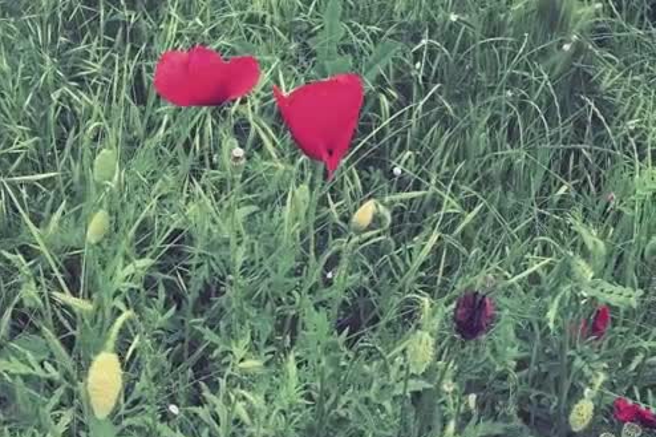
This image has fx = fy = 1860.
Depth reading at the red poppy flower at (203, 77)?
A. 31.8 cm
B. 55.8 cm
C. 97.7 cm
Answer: C. 97.7 cm
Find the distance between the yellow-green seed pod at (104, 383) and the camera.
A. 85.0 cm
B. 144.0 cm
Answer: A. 85.0 cm
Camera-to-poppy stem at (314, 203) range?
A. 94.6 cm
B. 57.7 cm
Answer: A. 94.6 cm
